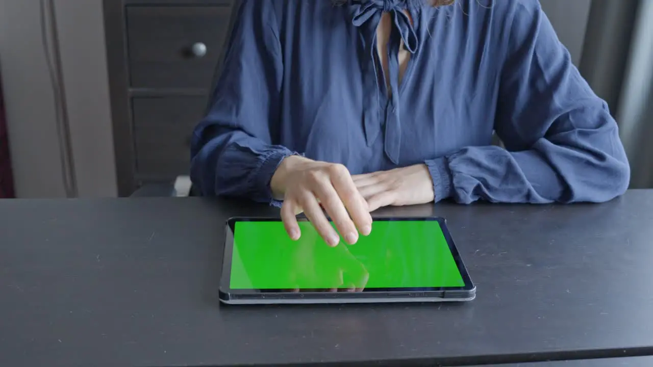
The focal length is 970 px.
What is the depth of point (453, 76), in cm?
122.7
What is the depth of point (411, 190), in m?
1.04
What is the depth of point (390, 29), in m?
1.21
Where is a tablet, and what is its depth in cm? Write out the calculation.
Position in the image: (343, 264)
Edges: (223, 264), (464, 266)
Size in the image = sqrt((464 - 223)**2 + (266 - 264)**2) = 241 px
True size ~ 22.2 cm
Distance = focal length * true size / size in the image = 970 * 22.2 / 241 = 89.4 cm
